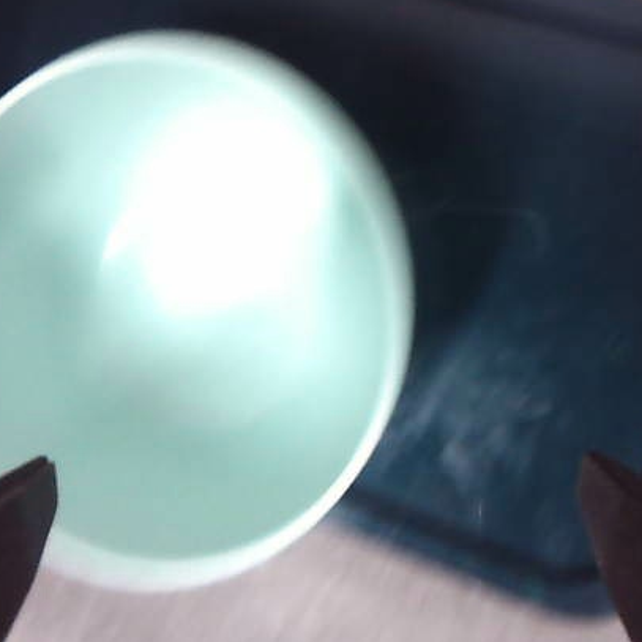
[INFO] the empty mint-teal bowl @ 155,311 camera distance: 220 mm
[INFO] sideways offset of the dark plate @ 589,279 from fingertips: right by 73 mm
[INFO] L/R of the empty mint-teal bowl @ 155,311 w.r.t. gripper: left
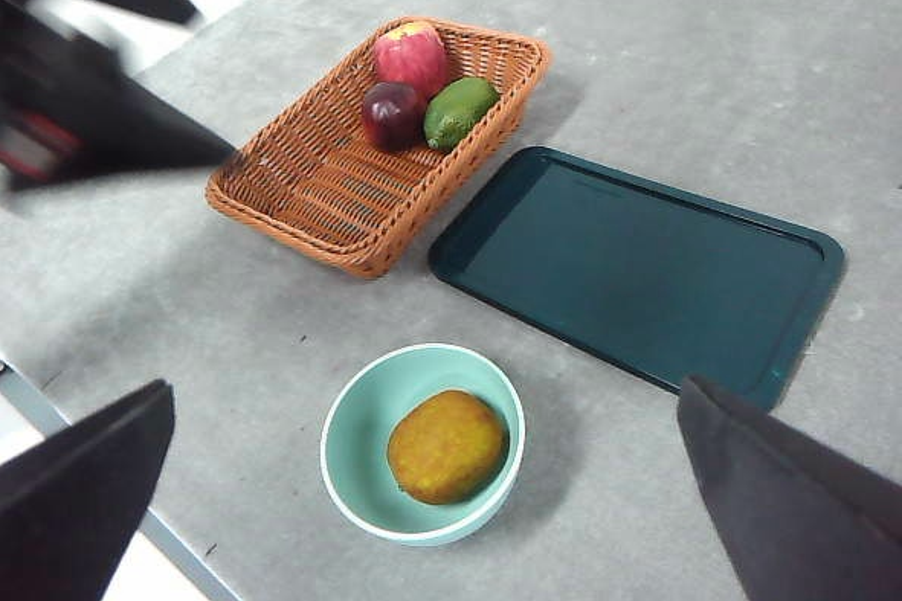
[INFO] the mint-teal bowl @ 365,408 camera distance: 443 mm
[INFO] sideways offset of the orange-brown fruit from fingertips: right by 11 mm
[INFO] L/R of the mint-teal bowl w.r.t. gripper: left
